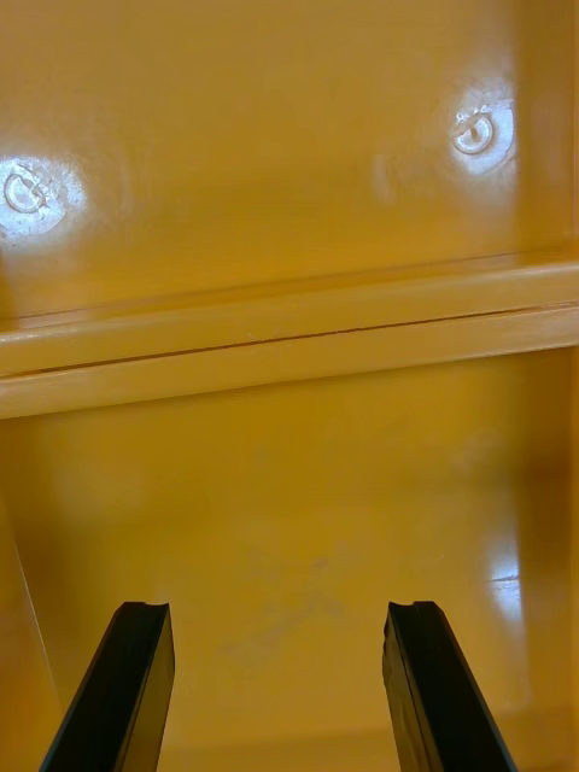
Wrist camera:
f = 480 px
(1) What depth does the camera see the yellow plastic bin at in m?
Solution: 0.221m
